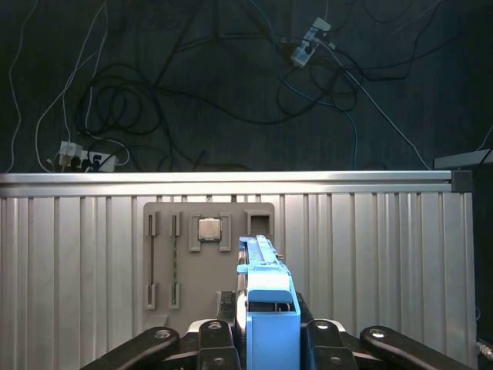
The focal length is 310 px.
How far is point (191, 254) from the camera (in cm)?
47.8
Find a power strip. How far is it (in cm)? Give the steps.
Position in the image: (302, 54)
Endpoints: (295, 65), (325, 21)
Span in the image = sqrt((325 - 295)**2 + (65 - 21)**2) = 53 px
True span ~ 24.5 cm
Depth = focal length * true span / span in the image = 310 * 24.5 / 53 = 143.3 cm
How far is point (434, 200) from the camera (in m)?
0.519
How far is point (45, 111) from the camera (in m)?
1.285
